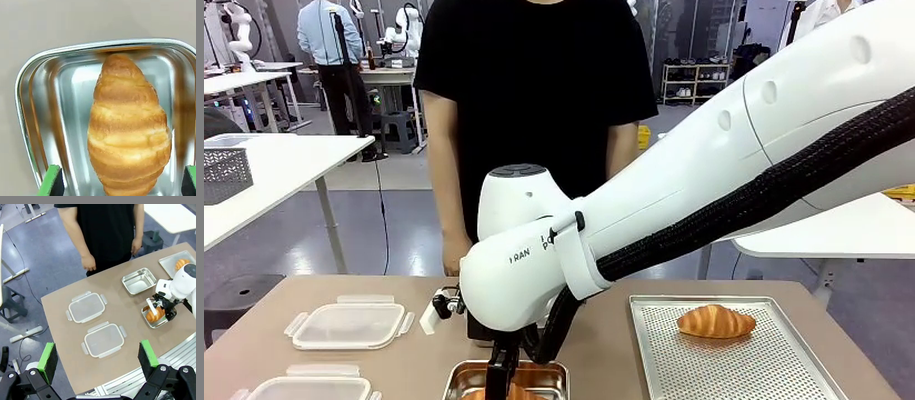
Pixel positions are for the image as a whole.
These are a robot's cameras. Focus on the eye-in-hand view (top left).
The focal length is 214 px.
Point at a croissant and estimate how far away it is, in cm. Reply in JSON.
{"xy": [128, 135], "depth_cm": 14.8}
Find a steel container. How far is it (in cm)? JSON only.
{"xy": [30, 117], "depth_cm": 14.5}
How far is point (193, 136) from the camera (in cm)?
16.2
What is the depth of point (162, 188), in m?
0.211
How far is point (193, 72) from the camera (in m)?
0.142
